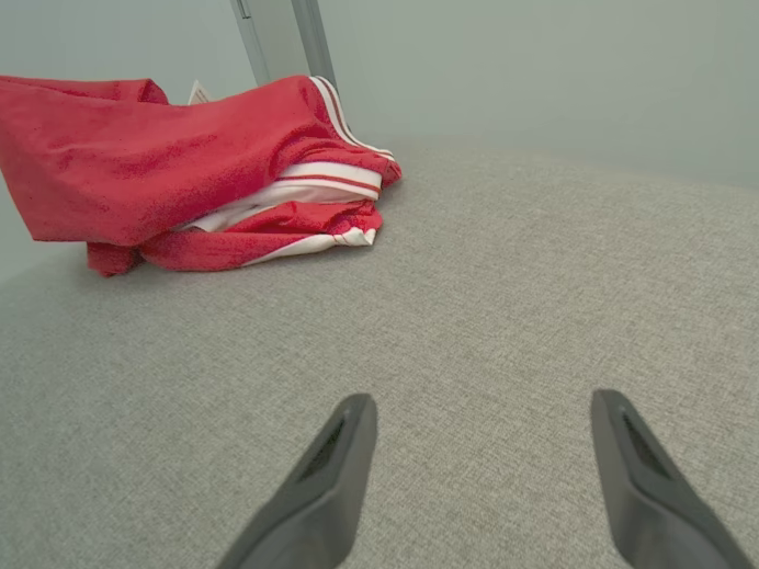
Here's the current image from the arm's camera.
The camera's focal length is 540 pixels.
### So how long's the cloth at (230, 182)? Tell me briefly.
close to 24 centimetres

